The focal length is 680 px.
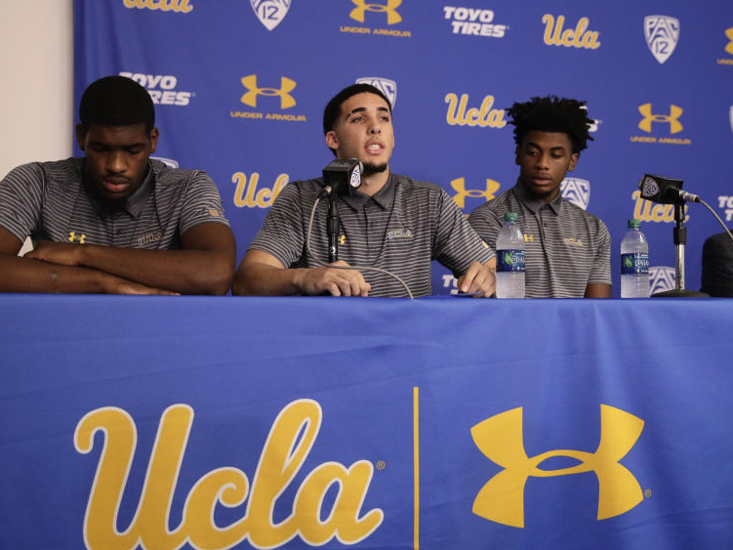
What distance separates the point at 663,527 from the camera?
1237 mm

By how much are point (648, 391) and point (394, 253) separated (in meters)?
0.97

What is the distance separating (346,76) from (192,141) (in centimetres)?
74

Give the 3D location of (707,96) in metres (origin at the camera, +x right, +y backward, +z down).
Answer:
(1.71, -3.36, -0.90)

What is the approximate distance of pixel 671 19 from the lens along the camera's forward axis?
3.34 metres

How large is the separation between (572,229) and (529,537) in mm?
1583

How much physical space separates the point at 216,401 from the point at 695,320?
2.98 feet

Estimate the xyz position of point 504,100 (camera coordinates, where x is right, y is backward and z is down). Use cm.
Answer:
(65, -319, -82)

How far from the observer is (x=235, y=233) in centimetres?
299

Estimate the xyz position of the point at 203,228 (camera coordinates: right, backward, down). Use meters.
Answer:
(-0.42, -1.75, -0.12)

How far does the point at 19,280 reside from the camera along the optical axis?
55.1 inches

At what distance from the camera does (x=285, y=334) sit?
1164 millimetres

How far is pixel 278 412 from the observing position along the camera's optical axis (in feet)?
3.75

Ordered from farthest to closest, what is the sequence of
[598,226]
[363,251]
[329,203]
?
[598,226] > [363,251] > [329,203]

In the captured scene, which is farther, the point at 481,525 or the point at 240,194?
the point at 240,194

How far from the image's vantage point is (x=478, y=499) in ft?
3.87

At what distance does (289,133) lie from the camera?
119 inches

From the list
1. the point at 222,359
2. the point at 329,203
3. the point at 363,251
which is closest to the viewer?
the point at 222,359

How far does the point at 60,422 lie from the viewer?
1081 mm

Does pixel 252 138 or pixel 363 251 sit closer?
pixel 363 251

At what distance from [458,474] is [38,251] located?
3.20 feet

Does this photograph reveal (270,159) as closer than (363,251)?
No

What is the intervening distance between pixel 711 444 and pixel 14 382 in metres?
1.24
